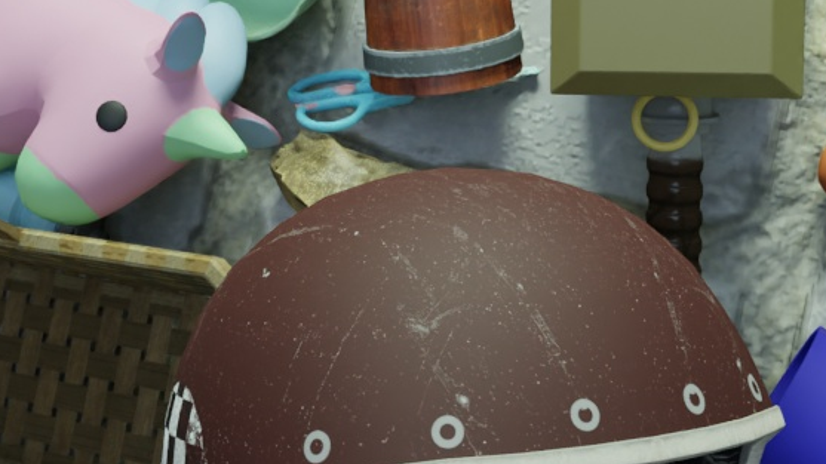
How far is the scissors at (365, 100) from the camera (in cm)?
72.5
